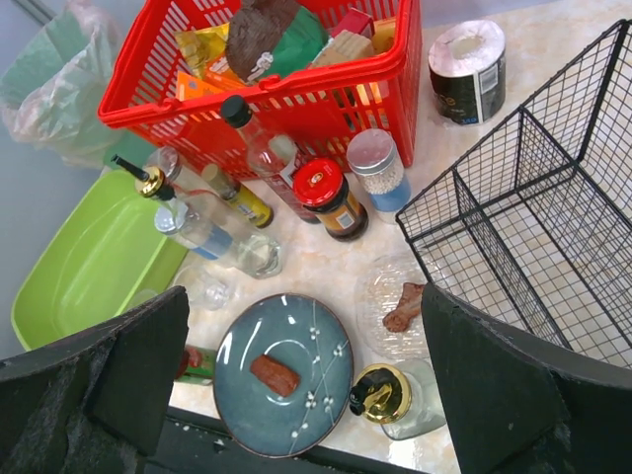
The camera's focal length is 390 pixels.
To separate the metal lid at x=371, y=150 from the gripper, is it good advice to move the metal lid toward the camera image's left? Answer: No.
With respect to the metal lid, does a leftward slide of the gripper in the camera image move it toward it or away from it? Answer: Away from it.
